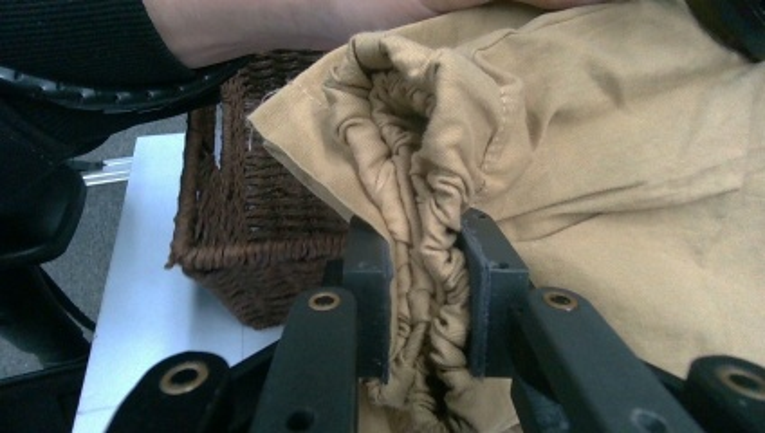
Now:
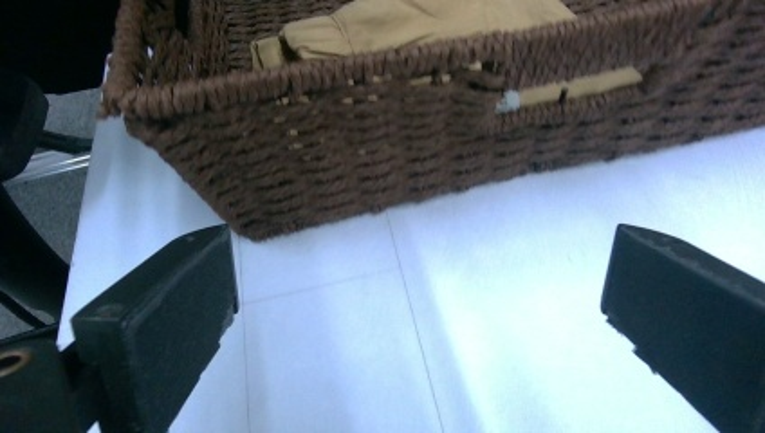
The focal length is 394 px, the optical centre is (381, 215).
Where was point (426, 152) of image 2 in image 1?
hidden
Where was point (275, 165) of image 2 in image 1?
[284, 287]
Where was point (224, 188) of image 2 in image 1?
[241, 299]
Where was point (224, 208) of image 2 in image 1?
[238, 310]
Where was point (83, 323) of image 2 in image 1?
on the gripper
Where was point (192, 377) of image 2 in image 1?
on the gripper
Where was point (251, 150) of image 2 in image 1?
[269, 280]
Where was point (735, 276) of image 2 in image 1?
on the gripper
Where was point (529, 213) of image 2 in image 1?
hidden
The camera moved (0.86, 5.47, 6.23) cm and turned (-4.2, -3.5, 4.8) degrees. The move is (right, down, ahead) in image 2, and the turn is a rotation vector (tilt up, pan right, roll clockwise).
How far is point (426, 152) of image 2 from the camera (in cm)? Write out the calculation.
In image 1: hidden, so can't triangulate
Depth by eye ≈ 20.5 cm
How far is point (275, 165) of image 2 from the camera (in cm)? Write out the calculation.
In image 1: (284, 287)
Lens distortion: small
Without the rotation = (284, 287) rotated by (4.2, 3.5, -4.8) degrees = (315, 263)
Parallax in y = 263 - 165 = 98 px
Pixels from centre = 263 - 215 = 48 px
Depth = (focal length × move down - pixels from centre × move ahead) / parallax = (394 × 5.47 - 48 × 6.23) / 98 = (2155.18 - 299.04) / 98 = 1856.14 / 98 = 18.9 cm
